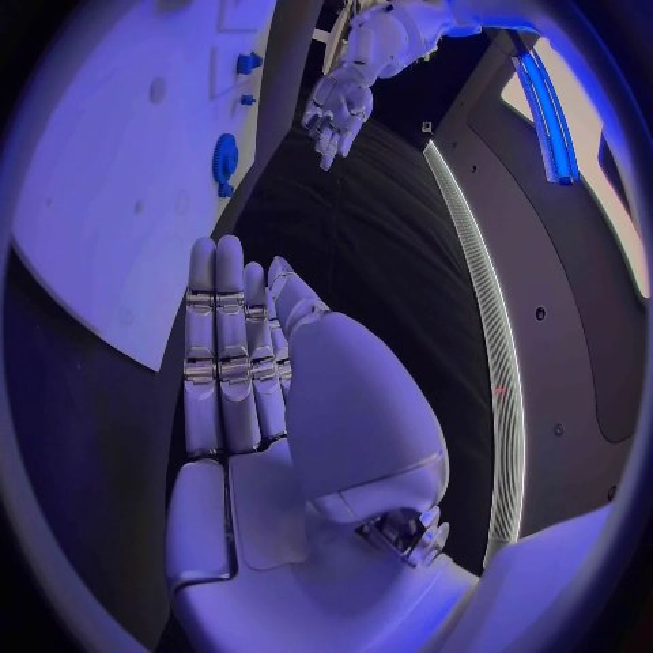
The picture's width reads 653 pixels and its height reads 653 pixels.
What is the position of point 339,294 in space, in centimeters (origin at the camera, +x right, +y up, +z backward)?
(7.8, 11.2, -80.2)

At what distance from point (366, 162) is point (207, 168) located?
1.578 metres

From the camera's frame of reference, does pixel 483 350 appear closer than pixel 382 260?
No

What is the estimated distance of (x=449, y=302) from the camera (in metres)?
1.156

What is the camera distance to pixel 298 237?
2.639 feet

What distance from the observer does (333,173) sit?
1.073m

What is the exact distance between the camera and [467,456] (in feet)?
2.776

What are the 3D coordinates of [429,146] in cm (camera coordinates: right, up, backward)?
(177.8, 238.7, -215.4)

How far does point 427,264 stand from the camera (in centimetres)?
116.9

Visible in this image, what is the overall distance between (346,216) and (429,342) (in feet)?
2.451

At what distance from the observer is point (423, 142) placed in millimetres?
2134

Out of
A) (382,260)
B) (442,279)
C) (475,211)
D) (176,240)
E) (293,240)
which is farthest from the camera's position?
(475,211)

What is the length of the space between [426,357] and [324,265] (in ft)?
2.215

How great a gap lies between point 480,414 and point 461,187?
2115 millimetres

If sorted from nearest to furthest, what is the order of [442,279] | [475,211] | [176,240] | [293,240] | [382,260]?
1. [176,240]
2. [293,240]
3. [382,260]
4. [442,279]
5. [475,211]

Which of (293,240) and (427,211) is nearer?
(293,240)

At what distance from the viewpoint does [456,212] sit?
173.6 centimetres

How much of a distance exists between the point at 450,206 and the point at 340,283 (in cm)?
214.5

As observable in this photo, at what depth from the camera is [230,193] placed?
9.61 inches

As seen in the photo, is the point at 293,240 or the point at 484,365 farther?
the point at 484,365

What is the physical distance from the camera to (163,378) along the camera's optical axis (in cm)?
20.7

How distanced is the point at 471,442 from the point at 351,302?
3.686 ft

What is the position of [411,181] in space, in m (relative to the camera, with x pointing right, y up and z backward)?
(0.951, 1.227, -1.573)
